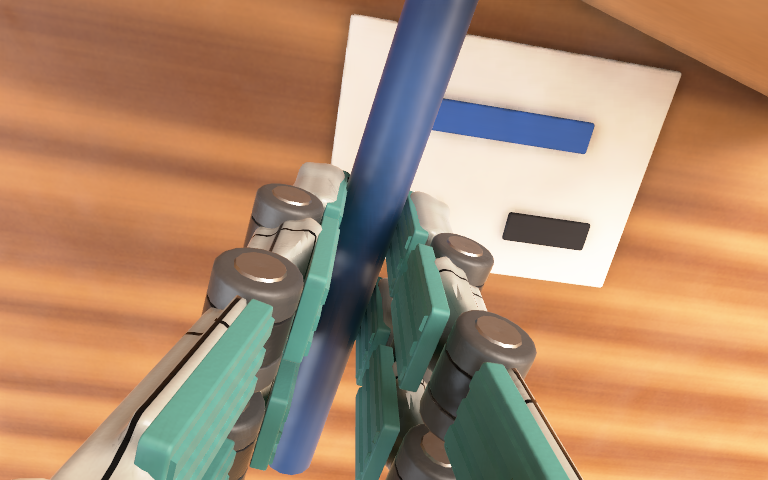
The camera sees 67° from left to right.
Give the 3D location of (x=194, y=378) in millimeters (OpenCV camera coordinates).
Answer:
(-22, 16, 68)

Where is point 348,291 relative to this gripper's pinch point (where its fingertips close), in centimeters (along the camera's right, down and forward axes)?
(-0.1, 0.1, 0.5)

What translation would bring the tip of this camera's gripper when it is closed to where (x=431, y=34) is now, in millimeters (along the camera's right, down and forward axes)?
(19, -57, -22)

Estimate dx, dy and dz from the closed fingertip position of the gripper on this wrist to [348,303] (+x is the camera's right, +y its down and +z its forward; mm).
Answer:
(-1, 5, 7)

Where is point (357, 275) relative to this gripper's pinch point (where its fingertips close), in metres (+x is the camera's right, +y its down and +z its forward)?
(0.002, -0.003, 0.003)

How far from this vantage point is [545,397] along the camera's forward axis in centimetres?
36.0

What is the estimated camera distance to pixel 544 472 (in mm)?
73

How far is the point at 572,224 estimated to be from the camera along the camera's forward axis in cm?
30.3

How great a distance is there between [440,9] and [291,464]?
137mm

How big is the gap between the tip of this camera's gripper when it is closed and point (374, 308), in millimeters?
11

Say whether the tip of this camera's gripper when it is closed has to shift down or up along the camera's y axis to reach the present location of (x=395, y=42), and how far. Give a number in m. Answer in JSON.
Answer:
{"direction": "up", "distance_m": 0.058}

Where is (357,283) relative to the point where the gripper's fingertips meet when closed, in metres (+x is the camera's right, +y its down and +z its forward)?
(0.002, -0.001, 0.004)

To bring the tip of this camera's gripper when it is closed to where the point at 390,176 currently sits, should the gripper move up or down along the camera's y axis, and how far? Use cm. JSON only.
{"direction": "up", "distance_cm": 2.8}

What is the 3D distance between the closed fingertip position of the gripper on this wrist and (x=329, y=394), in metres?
0.040

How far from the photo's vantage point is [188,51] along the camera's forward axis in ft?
0.870

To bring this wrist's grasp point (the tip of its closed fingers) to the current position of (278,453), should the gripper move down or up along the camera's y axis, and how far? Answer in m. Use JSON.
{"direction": "down", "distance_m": 0.054}

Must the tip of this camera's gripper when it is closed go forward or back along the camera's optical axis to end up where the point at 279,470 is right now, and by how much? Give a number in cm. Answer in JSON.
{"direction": "forward", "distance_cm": 3.2}

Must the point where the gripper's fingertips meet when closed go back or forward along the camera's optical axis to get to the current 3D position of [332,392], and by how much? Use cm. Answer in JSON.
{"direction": "forward", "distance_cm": 2.3}

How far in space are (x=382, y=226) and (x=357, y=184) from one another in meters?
0.012
